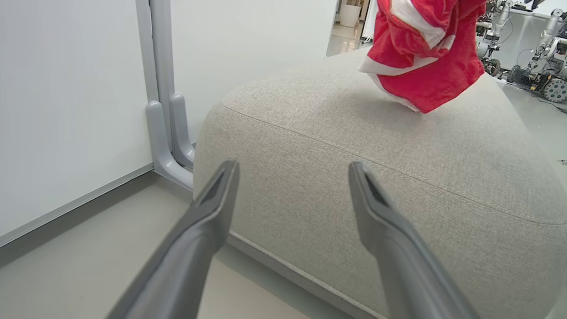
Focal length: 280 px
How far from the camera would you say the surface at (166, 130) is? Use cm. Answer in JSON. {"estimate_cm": 68.8}
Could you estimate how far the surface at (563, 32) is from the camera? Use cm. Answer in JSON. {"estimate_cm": 269.5}
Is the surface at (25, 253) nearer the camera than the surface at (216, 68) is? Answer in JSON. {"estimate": true}
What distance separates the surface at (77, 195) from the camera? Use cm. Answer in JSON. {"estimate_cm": 54.9}
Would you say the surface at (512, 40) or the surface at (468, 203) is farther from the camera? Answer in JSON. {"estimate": "surface at (512, 40)"}
